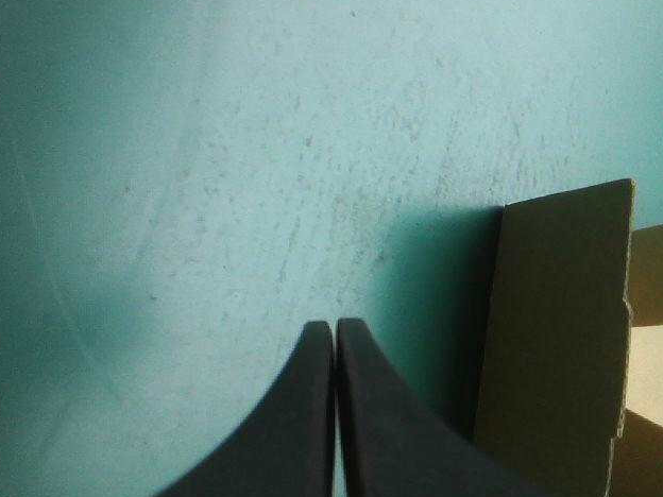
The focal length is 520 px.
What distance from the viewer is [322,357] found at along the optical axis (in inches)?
3.85

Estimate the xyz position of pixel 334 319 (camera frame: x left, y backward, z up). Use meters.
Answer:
(-0.001, -0.286, -0.038)

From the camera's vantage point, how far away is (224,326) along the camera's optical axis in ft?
0.842

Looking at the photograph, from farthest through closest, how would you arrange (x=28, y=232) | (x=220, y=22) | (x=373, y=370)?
(x=220, y=22) → (x=28, y=232) → (x=373, y=370)

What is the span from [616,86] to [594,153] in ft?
0.217

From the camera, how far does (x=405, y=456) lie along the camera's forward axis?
0.224 ft

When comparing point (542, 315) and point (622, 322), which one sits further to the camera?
point (542, 315)

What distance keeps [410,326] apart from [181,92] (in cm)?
18.0

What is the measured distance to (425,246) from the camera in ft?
1.048

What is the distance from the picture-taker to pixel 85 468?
0.226 m

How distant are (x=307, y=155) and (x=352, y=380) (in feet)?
0.676

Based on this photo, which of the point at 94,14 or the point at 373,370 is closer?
the point at 373,370

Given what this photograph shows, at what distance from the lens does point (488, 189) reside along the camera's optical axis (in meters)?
0.347

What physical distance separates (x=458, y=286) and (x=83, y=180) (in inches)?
8.64

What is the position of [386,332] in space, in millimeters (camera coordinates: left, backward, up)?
(-31, -302, -48)

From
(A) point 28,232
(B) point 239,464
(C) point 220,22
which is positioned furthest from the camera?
(C) point 220,22

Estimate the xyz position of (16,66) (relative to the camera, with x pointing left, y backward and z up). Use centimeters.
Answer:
(13.1, -21.7, 7.6)

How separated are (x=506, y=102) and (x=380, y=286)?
0.163m

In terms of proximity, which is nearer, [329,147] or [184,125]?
[184,125]

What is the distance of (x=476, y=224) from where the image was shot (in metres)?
0.340

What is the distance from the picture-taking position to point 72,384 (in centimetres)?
22.4

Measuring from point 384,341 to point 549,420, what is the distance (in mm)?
91

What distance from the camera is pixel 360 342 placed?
0.339 ft
